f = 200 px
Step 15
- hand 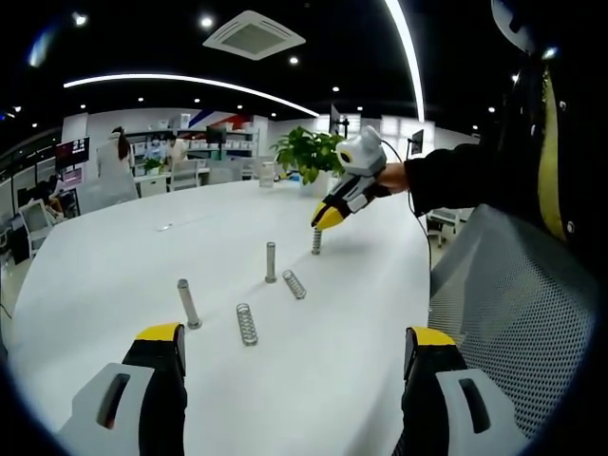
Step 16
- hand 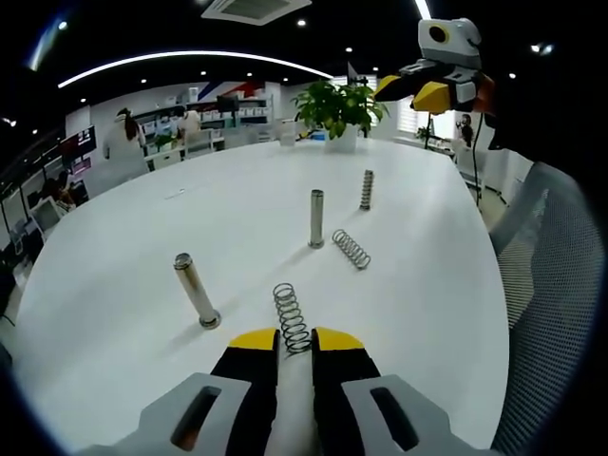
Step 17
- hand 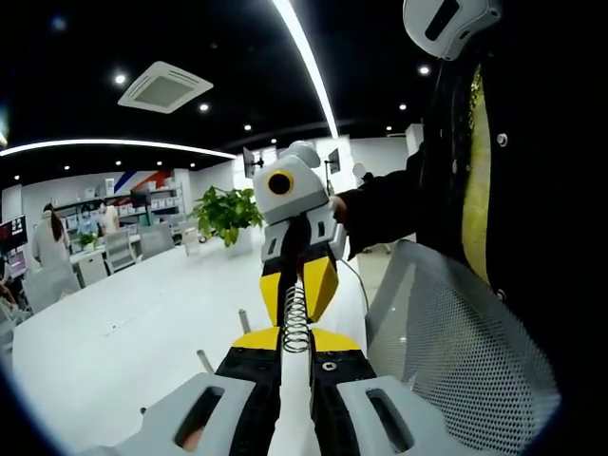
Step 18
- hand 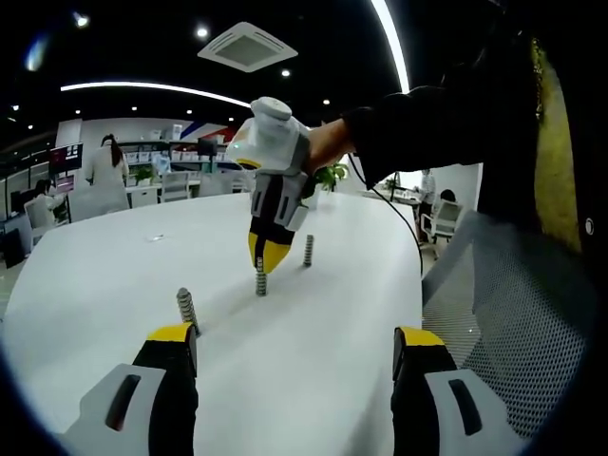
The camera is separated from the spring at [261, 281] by 26.9 centimeters.
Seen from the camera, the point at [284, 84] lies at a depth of 343.8 centimeters.
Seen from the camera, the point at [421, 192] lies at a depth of 309.4 centimeters.
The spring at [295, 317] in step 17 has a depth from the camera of 12.8 centimeters.
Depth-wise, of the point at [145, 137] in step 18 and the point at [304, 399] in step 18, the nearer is the point at [304, 399] in step 18.
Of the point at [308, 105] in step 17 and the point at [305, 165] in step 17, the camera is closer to the point at [305, 165] in step 17.
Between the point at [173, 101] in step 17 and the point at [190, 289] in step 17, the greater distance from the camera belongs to the point at [173, 101] in step 17.
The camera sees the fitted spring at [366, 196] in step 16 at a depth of 27.6 centimeters.
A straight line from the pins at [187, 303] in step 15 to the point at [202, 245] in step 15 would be 22.5 centimeters long.
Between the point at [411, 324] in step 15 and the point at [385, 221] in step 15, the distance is 47.3 centimeters.
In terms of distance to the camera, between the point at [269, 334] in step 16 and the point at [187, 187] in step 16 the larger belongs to the point at [187, 187] in step 16.
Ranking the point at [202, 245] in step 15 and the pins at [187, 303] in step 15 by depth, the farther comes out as the point at [202, 245] in step 15.
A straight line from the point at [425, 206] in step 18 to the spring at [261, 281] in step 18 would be 364.0 centimeters long.
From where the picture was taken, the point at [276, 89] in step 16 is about 547.5 centimeters away.
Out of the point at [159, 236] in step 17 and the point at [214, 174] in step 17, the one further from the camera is the point at [214, 174] in step 17.
